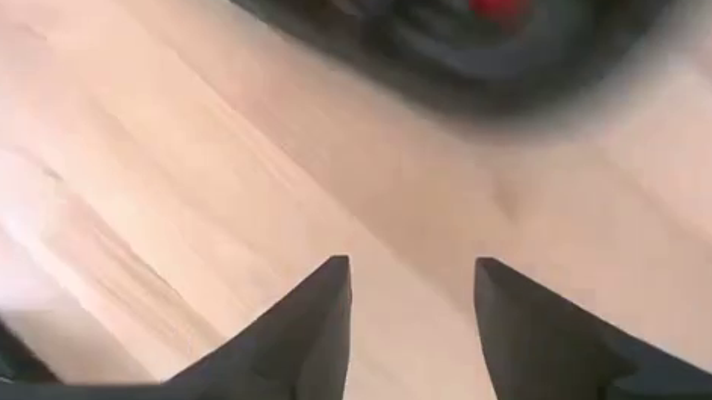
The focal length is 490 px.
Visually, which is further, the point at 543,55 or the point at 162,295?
the point at 162,295

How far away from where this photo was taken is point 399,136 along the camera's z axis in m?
0.22

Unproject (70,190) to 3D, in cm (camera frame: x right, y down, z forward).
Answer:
(-15.3, -0.5, 27.0)

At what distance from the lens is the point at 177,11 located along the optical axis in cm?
24.3

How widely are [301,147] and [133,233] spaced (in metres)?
0.10

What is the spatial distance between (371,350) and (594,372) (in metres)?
0.19

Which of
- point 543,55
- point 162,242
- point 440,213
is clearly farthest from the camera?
point 162,242

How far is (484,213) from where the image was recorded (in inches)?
8.60

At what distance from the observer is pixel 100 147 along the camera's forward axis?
263mm

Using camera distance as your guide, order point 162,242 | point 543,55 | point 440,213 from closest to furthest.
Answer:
point 543,55 < point 440,213 < point 162,242

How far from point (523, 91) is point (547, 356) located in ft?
0.50

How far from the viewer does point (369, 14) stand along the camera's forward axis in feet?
0.68

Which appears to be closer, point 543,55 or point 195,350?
point 543,55

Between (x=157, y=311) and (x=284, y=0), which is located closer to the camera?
(x=284, y=0)

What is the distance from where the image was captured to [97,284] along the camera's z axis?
0.27 meters

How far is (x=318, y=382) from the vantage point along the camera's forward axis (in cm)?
6.8

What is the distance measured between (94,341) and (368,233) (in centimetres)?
16.9

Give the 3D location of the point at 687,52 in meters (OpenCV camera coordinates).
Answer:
(0.133, -0.060, 0.191)

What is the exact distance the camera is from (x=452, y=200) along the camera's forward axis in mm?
221

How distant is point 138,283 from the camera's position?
0.873ft

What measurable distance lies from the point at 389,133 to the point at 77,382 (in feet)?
0.74

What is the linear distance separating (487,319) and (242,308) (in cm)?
17.9

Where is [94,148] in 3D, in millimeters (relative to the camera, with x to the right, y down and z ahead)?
(-137, -27, 263)
